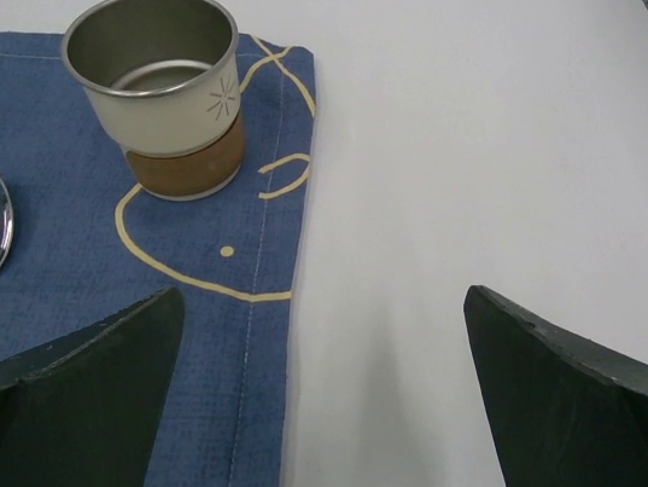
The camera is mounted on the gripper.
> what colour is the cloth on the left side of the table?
the cloth is dark blue with yellowish lines on it.
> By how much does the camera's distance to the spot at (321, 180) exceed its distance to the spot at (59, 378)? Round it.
19 centimeters more distance.
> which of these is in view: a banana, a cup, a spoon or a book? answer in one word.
cup
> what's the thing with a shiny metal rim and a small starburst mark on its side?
it's a metal cup.
